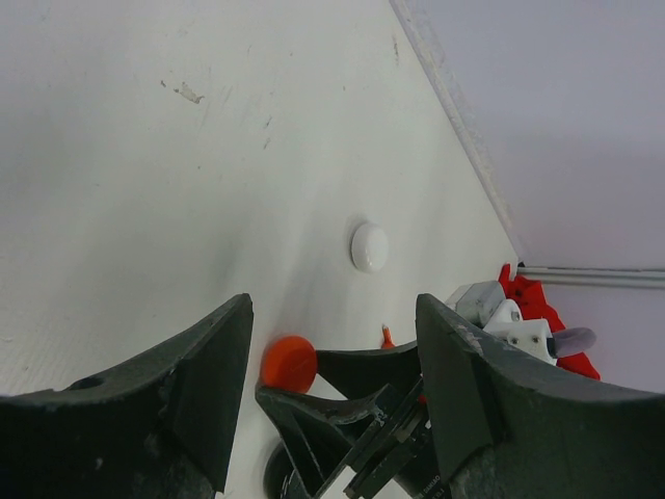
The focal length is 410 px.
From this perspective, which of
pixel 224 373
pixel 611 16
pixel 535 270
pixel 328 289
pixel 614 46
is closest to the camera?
pixel 224 373

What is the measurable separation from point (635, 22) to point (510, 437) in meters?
0.491

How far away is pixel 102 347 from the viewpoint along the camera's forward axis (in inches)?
8.15

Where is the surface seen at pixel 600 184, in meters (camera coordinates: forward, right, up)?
(0.636, 0.414, 0.102)

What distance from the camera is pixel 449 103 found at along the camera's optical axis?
0.560 metres

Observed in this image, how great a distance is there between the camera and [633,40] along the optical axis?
412 mm

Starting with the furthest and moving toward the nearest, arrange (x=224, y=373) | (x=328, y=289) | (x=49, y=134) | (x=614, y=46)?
(x=614, y=46) > (x=328, y=289) > (x=49, y=134) > (x=224, y=373)

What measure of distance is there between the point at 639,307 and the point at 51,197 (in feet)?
3.287

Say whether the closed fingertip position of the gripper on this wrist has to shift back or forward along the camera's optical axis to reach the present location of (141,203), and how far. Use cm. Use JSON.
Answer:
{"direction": "forward", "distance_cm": 7.4}

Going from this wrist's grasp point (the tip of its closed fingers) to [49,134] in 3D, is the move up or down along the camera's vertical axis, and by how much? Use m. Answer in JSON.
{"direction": "up", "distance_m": 0.072}

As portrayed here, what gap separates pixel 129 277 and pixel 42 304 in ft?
0.137

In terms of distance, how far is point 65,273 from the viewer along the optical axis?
0.193 meters

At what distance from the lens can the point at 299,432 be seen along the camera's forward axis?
26.7 cm

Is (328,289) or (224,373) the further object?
(328,289)

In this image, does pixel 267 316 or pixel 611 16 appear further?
pixel 611 16

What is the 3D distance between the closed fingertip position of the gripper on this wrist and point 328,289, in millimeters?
212

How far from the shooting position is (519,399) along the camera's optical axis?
0.219ft

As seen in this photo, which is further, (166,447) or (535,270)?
(535,270)

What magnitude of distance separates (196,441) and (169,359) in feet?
0.061

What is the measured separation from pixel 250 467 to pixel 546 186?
2.045 feet

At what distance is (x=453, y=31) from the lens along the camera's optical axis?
0.460 m

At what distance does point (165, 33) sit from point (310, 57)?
0.438 ft

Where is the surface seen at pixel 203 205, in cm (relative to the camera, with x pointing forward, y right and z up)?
(25.5, -8.6, 2.7)

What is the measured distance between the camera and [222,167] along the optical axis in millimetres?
267

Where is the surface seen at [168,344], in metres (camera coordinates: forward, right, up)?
(0.096, -0.041, -0.023)

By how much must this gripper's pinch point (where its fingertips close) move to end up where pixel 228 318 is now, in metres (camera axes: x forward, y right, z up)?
(-0.035, -0.029, -0.001)

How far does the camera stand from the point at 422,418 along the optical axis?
22.1cm
